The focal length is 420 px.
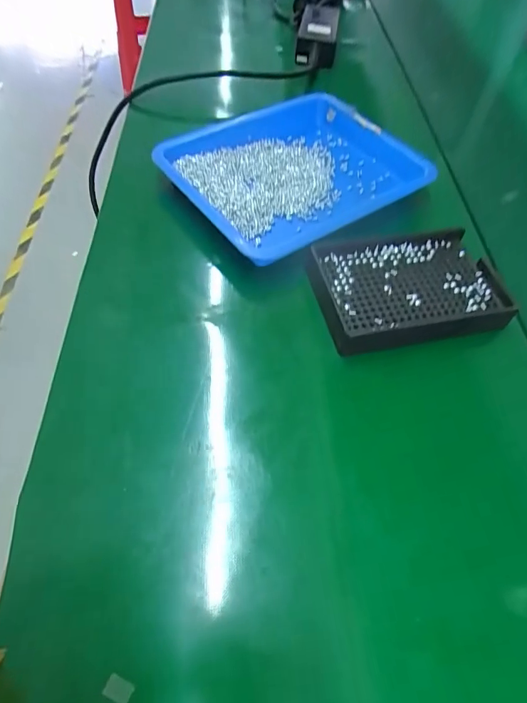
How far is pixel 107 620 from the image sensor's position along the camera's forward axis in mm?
208

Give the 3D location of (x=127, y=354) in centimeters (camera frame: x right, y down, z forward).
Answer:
(-9.3, 0.2, 28.9)

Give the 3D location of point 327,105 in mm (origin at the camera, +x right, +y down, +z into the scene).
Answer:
(70, -271, 466)

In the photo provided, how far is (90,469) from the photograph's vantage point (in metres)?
0.246

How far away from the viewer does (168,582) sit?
0.220 m

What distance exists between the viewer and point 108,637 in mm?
204

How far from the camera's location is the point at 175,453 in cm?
25.4

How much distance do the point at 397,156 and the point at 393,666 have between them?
16.44 inches

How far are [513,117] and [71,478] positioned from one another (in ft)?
3.222

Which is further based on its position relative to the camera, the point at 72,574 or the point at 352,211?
the point at 352,211

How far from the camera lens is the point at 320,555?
9.14 inches

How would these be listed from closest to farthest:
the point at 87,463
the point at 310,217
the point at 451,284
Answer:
the point at 87,463, the point at 451,284, the point at 310,217

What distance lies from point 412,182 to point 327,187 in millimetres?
79

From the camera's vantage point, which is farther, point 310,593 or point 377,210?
point 377,210

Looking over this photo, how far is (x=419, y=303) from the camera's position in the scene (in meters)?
0.320

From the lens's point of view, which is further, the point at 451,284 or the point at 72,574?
the point at 451,284

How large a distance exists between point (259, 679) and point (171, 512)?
0.295 feet

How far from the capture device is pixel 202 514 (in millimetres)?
236

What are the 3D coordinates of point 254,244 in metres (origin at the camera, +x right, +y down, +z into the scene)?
(-0.008, -0.091, 0.358)

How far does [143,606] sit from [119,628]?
1.4cm

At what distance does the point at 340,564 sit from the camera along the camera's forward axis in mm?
230

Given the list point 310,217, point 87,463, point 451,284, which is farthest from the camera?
point 310,217

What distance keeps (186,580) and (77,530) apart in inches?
2.56
